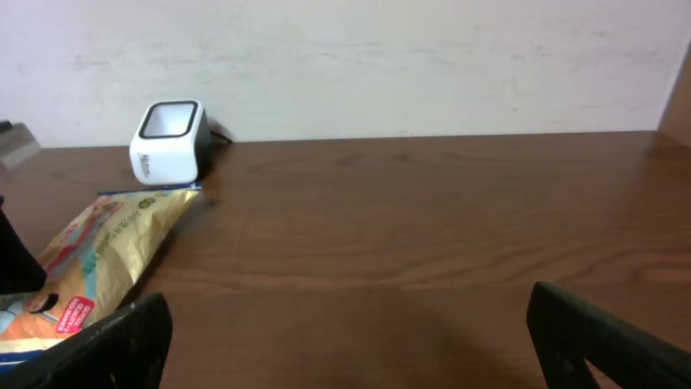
Q1. please estimate depth for the point at (370, 59)
Give it in centimeters.
A1. 54.9 cm.

Q2. Ranking the point at (628, 55) and the point at (460, 321) by distance from the camera, which comes out farther?
A2. The point at (628, 55).

Q3. depth of the point at (35, 309)
Give it in centimeters.
A3. 26.4 cm.

Q4. Work out which of the point at (664, 222) and the point at (103, 30) is closer to the camera.
A4. The point at (664, 222).

Q5. Distance of the point at (255, 280) from the lens (centimeters)?
A5. 33.1 cm.

Q6. How much is the distance from the point at (255, 280) to the point at (370, 59) (centimeters)?
A6. 38.5 cm.

